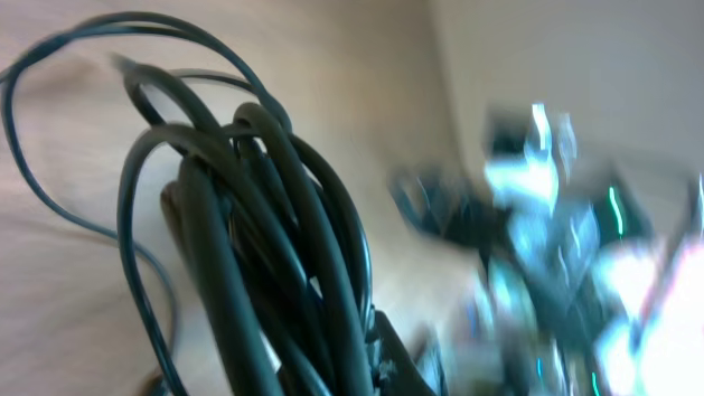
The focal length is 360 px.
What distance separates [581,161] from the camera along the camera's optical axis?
29.77 inches

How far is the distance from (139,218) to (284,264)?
21.6cm

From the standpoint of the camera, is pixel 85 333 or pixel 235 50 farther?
pixel 235 50

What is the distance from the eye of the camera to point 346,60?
0.493 m

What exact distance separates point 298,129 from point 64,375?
27.8 cm

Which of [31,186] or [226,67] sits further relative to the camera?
[226,67]

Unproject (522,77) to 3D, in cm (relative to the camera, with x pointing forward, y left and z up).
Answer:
(75.6, -35.6, 25.1)

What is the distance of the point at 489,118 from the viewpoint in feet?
2.678

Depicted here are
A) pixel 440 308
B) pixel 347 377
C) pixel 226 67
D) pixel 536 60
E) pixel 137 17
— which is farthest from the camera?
pixel 536 60

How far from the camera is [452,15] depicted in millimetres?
785

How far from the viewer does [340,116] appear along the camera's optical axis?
464 millimetres

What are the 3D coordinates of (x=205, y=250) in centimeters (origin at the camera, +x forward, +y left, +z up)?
(6.2, 2.5, -0.9)

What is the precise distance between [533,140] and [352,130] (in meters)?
0.239

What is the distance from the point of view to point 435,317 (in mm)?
631

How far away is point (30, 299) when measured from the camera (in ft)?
0.625

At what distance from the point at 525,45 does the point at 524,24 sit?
0.133ft

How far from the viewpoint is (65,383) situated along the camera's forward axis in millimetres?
198

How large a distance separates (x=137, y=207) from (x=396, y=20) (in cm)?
57.5

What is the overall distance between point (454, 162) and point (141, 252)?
0.711m

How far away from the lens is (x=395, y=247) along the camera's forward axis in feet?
1.777

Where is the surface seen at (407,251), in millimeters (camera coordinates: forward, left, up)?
(572, -88, -84)

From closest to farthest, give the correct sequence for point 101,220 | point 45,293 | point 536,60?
1. point 45,293
2. point 101,220
3. point 536,60

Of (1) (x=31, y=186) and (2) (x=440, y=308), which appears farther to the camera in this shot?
(2) (x=440, y=308)
